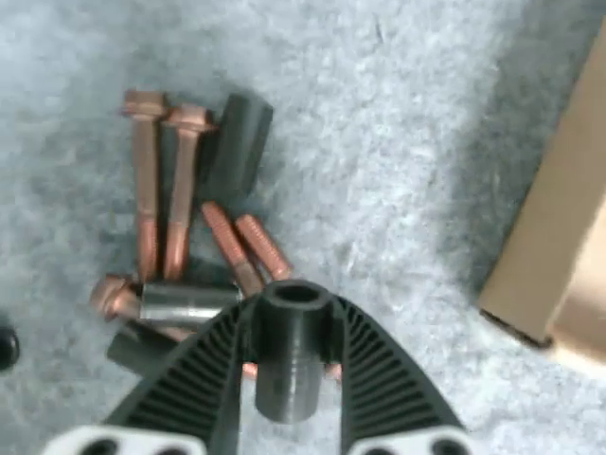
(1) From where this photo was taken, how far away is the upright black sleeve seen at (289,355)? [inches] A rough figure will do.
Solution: That's 5 in.
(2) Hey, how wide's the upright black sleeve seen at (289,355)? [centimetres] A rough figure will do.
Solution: Best guess: 2 cm.
